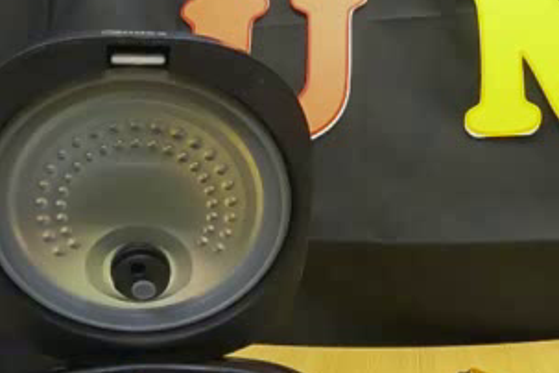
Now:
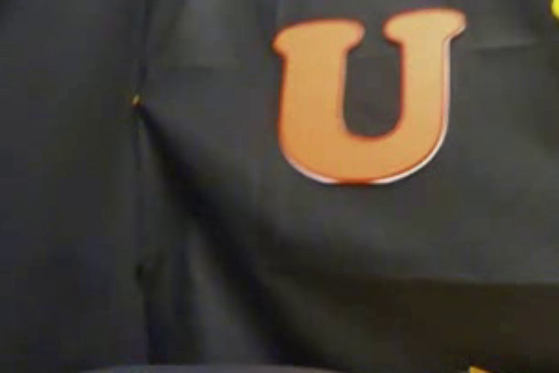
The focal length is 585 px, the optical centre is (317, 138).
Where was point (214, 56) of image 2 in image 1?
[123, 24]
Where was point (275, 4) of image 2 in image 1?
out of view
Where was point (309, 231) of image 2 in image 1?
hidden
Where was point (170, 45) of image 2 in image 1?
[77, 16]
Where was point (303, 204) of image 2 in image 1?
hidden
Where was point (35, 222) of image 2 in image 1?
out of view
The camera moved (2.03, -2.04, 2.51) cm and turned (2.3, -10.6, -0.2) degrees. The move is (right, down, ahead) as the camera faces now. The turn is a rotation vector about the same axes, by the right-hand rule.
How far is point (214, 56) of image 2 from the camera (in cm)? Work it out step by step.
In image 1: (123, 24)
Lens distortion: too large to triangulate
Depth by eye ≈ 100.6 cm
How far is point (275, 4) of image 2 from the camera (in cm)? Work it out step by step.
In image 1: out of view, so can't triangulate
Depth by eye ≈ 100.1 cm
